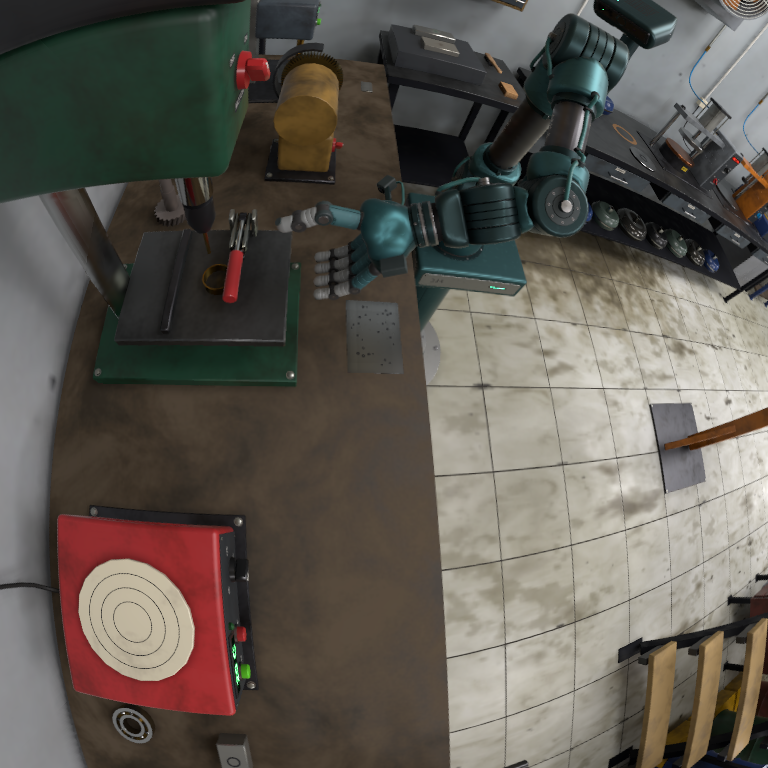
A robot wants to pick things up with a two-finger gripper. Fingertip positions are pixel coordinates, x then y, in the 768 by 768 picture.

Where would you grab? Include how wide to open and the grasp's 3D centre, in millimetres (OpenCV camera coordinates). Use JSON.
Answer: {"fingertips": [[224, 261], [251, 261]], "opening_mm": 45, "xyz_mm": [-235, -197, 575]}

